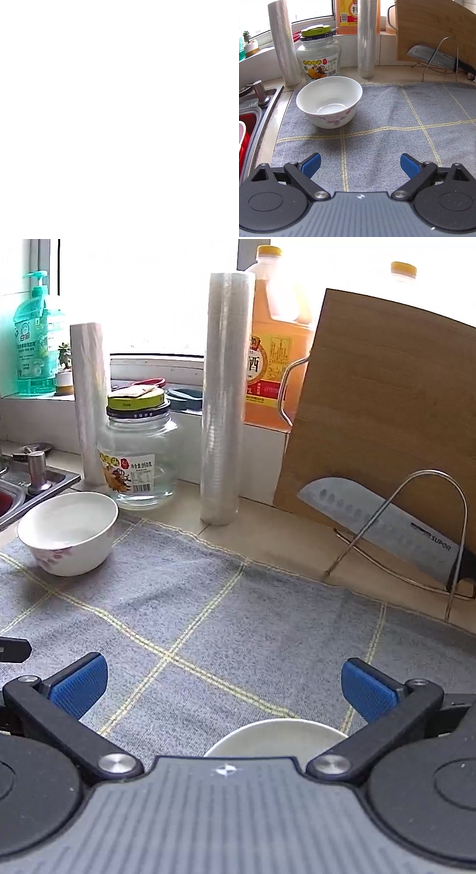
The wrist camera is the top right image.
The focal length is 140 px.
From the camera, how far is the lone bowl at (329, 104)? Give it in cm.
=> Depth: 27.0 cm.
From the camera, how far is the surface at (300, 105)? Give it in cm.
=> Depth: 21.0 cm.
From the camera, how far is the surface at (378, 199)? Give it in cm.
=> Depth: 5.0 cm.
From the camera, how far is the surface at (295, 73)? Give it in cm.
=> Depth: 33.9 cm.
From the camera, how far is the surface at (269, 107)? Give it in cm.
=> Depth: 27.7 cm.
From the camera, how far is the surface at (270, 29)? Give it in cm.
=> Depth: 23.1 cm.
